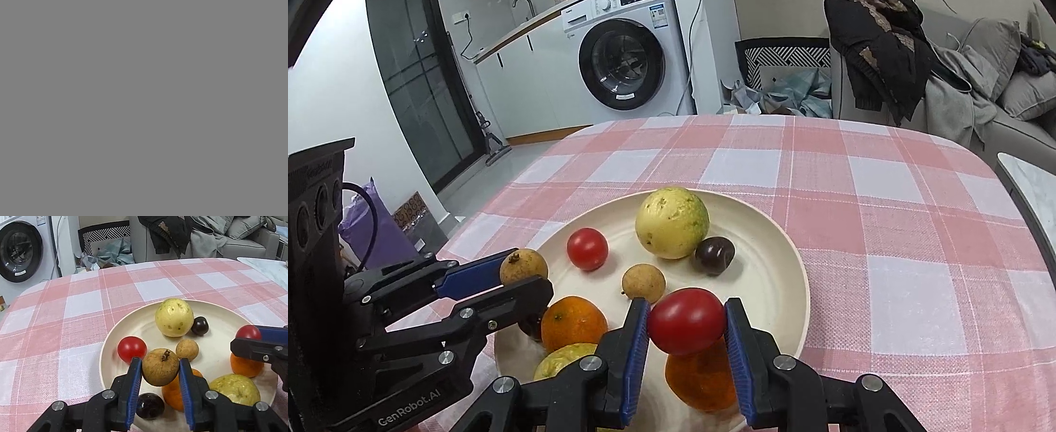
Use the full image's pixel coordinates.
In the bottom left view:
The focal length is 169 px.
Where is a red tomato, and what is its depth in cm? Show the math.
Pixel: (132, 349)
Edges: (118, 355), (144, 342)
Apparent size = sqrt((144 - 118)^2 + (355 - 342)^2) = 29 px
Real size: about 3.1 cm
Distance = focal length * real size / apparent size = 169 * 3.1 / 29 = 18.1 cm
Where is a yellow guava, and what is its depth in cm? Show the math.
Pixel: (174, 317)
Edges: (154, 318), (194, 318)
Apparent size = 194 - 154 = 40 px
Real size: about 4.7 cm
Distance = focal length * real size / apparent size = 169 * 4.7 / 40 = 19.9 cm
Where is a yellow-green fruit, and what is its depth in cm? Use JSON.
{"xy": [235, 389], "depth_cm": 11.0}
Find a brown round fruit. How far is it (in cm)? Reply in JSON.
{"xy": [161, 370], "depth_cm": 10.6}
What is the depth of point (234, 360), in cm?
16.4
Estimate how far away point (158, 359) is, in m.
0.109
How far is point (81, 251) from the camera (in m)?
1.422
